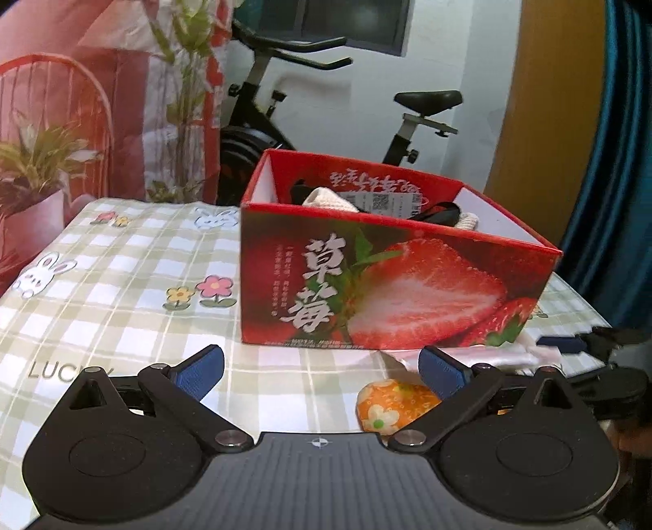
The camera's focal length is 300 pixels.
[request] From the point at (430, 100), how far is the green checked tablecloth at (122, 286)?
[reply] roughly 0.998m
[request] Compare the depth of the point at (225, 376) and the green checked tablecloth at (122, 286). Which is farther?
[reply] the green checked tablecloth at (122, 286)
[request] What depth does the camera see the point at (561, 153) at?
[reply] roughly 0.608m
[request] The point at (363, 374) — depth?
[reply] roughly 0.253m
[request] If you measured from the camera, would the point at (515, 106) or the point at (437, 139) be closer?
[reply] the point at (515, 106)
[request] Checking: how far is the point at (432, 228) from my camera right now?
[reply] roughly 0.214m
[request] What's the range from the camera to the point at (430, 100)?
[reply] roughly 0.841m
